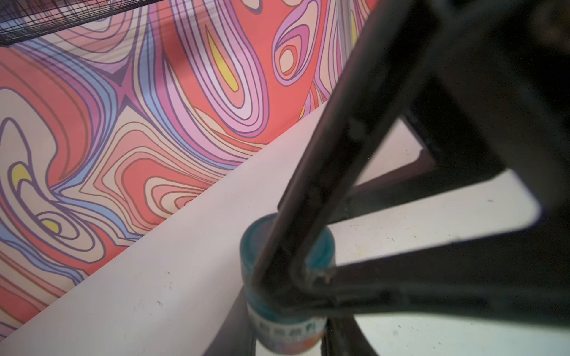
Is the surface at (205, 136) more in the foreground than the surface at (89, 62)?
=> no
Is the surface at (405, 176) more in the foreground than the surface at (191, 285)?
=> yes
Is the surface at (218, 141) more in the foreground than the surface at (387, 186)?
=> no
